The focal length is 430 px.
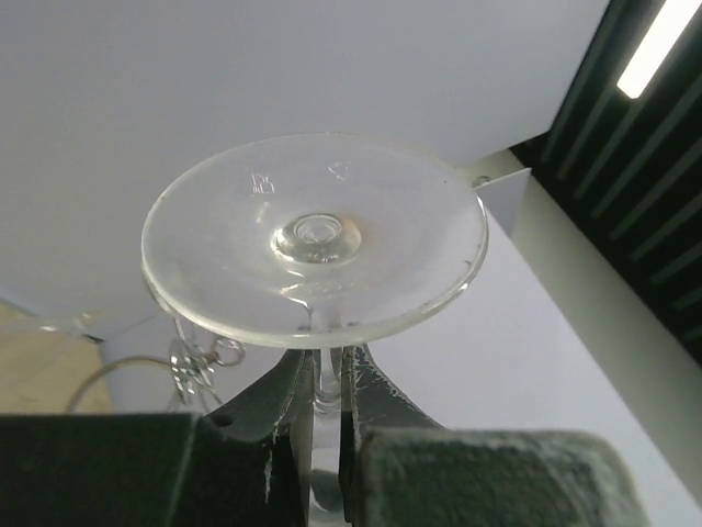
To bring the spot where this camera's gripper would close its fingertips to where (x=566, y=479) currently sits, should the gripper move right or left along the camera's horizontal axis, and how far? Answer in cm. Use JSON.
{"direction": "right", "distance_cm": 2.3}

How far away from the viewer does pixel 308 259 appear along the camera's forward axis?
84 millimetres

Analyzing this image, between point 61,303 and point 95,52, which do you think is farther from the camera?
point 61,303

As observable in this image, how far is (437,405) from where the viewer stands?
0.85 metres

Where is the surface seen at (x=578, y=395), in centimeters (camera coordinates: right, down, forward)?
(44.3, 25.6, 84.4)

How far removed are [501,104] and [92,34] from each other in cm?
80.0

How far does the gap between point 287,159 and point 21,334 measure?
81.4cm

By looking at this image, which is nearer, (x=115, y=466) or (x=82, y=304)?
(x=115, y=466)

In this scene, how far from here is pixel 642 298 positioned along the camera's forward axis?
2228 millimetres

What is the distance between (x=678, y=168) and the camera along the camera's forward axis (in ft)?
5.98

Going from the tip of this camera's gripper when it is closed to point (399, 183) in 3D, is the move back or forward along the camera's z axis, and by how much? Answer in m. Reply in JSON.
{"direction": "back", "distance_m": 0.050}

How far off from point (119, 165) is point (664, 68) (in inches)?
82.71

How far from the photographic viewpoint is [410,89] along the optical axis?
783 millimetres

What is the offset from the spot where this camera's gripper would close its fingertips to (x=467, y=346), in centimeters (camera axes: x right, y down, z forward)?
(24.0, 14.0, 74.2)

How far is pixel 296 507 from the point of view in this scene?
6.5 centimetres

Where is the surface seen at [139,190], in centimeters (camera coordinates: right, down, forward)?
(-34.8, -12.3, 68.0)

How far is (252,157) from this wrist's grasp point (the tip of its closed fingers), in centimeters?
7.2

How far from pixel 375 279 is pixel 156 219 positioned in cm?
4.4

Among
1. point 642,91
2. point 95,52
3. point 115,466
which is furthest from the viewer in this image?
point 642,91

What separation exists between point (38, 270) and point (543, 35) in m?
1.02

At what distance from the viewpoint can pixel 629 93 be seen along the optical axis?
5.629ft

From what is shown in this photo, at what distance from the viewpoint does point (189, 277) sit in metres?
0.07

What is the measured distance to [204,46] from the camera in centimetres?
54.6

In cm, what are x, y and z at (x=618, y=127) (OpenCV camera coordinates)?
(126.4, -67.3, 203.9)

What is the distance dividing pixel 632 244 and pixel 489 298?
171.5 centimetres

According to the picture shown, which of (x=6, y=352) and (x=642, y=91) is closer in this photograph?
(x=6, y=352)

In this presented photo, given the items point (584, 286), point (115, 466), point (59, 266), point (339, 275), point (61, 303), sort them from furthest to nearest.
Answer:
point (584, 286)
point (61, 303)
point (59, 266)
point (339, 275)
point (115, 466)
